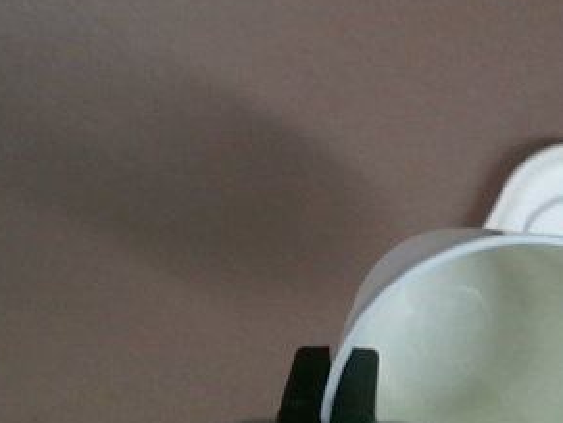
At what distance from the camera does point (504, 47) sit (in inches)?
11.94

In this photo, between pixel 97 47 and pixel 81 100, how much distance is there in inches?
0.92

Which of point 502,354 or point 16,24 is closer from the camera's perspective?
point 502,354

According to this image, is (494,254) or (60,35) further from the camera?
(60,35)

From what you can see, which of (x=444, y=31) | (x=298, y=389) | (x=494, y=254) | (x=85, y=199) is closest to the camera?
(x=298, y=389)

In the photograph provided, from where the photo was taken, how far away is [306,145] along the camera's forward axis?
1.033 feet

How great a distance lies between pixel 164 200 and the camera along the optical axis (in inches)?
12.69

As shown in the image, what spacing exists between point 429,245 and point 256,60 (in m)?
0.175

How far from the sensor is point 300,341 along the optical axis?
323mm

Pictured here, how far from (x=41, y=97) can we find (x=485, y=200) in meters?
0.192

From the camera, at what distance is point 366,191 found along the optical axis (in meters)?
0.314

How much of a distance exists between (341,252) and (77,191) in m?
0.113

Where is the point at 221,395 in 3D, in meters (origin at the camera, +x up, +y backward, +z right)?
(-0.076, -0.328, -0.024)

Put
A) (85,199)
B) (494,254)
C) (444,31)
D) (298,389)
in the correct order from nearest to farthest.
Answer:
(298,389)
(494,254)
(444,31)
(85,199)

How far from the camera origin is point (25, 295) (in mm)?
331

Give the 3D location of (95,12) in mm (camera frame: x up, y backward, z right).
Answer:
(84, -318, -78)

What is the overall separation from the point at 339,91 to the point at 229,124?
48mm

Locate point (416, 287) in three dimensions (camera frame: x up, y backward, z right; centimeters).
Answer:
(-2.1, -21.0, 3.8)

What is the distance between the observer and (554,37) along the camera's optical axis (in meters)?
0.301

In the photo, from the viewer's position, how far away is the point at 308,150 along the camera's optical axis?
1.033 feet

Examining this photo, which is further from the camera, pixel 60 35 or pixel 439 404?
pixel 60 35

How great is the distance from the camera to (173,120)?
319 millimetres

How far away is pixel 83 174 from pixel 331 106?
0.107 metres
